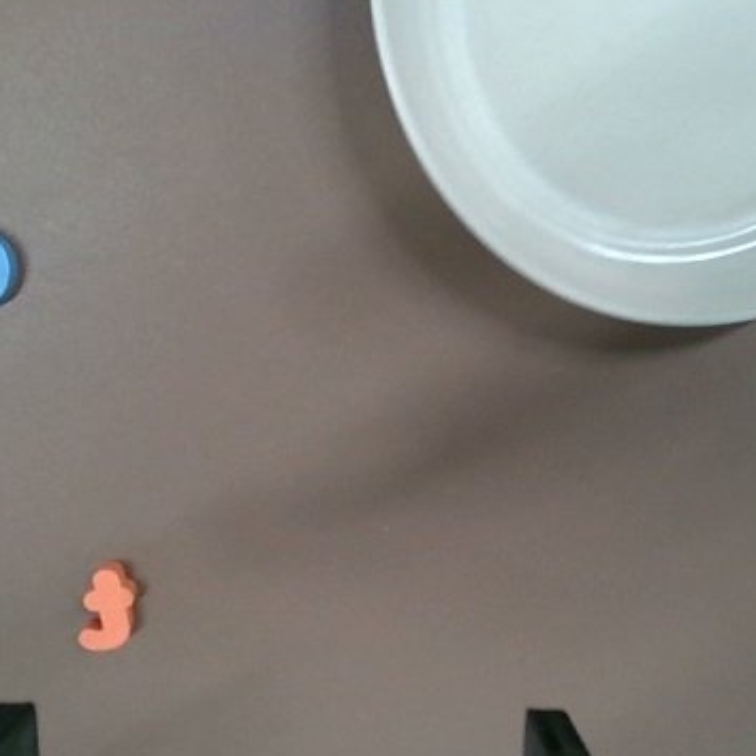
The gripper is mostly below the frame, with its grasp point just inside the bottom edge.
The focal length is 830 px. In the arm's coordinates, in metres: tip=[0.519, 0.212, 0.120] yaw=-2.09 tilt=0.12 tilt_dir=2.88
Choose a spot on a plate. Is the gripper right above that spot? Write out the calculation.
Plate: at (695, 114)
Going straight down, the gripper lands at: (296, 517)
Gap right in the image ≈ 0.126 m
Gap up in the image ≈ 0.130 m
Image right, in the arm's axes = (cos(yaw), sin(yaw)) = (cos(-2.09), sin(-2.09)) = (-0.496, -0.868)
Image up, in the arm's axes = (-sin(yaw), cos(yaw)) = (0.868, -0.496)
Move = gap right × image right + gap up × image up = 0.126 × (-0.496, -0.868) + 0.130 × (0.868, -0.496) = (0.050, -0.174) m
Target = tip + move = (0.519, 0.212) + (0.050, -0.174) = (0.569, 0.038) m
Length of the move = √(0.050² + (-0.174)²) = 0.181 m
Lined up (within 0.02 m)? 0.181 ≥ 0.02, so no
